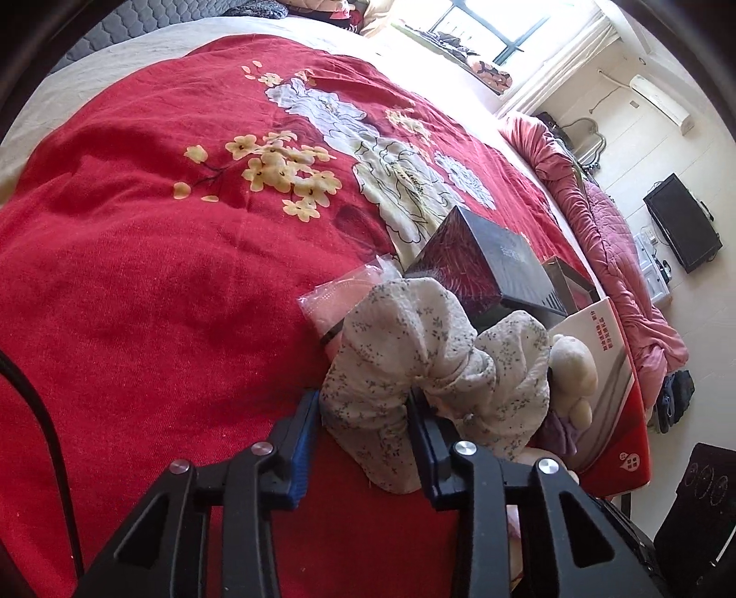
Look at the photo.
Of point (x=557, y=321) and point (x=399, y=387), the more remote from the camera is point (x=557, y=321).
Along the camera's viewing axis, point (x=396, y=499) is 12 cm out.
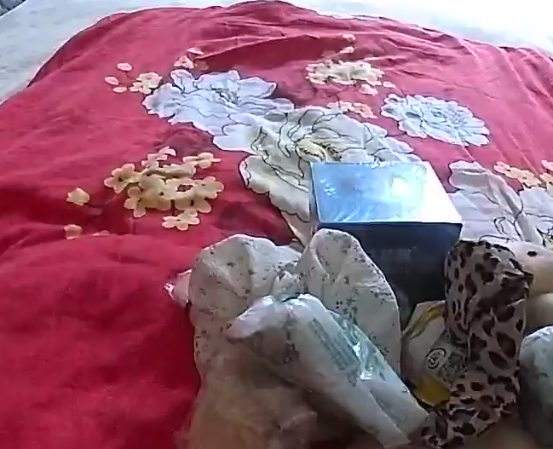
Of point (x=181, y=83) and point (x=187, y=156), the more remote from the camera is point (x=181, y=83).
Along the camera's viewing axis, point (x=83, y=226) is 36 cm out.
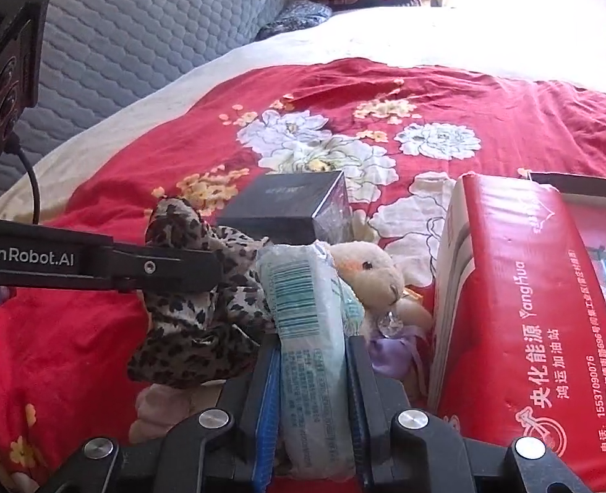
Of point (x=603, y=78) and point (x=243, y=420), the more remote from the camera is point (x=603, y=78).
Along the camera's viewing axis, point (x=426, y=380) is 18 cm out.
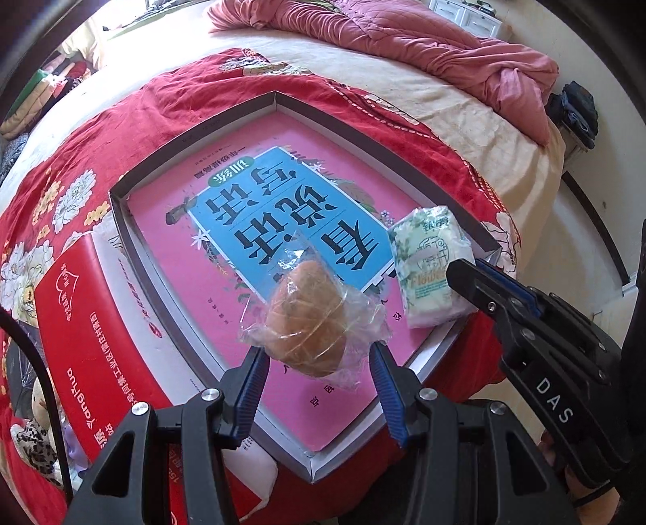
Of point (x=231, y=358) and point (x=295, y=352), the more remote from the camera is point (x=231, y=358).
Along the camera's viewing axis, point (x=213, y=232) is 19 cm out.
